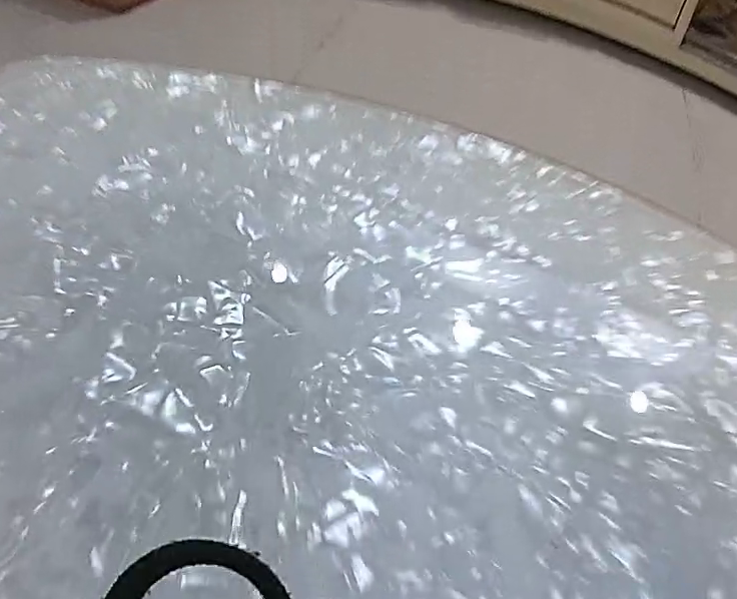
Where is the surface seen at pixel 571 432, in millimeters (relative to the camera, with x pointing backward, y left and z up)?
(-234, -82, -49)

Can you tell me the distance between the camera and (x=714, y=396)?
9.97 inches

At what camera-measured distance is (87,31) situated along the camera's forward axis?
1.20m

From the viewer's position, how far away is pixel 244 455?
21.5 centimetres

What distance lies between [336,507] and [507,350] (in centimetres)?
9.9

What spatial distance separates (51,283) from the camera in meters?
0.26

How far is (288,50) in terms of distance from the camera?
1.14 m

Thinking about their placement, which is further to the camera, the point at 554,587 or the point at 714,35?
the point at 714,35

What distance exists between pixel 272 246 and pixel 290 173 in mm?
51

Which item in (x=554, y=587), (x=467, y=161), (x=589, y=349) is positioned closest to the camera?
(x=554, y=587)

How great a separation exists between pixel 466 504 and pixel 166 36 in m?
1.24

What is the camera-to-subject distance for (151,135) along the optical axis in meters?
0.32

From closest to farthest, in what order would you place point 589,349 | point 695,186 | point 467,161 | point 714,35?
point 589,349 → point 467,161 → point 695,186 → point 714,35

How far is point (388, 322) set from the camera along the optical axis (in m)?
0.26

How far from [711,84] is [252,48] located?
106.4cm

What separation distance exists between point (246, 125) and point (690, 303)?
249 millimetres

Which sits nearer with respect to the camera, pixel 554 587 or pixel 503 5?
pixel 554 587

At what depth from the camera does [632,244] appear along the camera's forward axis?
0.993 feet

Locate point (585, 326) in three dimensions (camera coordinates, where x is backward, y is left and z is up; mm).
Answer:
(-267, -98, -8)

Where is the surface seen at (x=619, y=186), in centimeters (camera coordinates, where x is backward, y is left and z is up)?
(-99.5, -43.1, 21.4)

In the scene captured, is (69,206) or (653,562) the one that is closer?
(653,562)

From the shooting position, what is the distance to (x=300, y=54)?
3.709 ft

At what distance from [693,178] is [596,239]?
92.8 centimetres
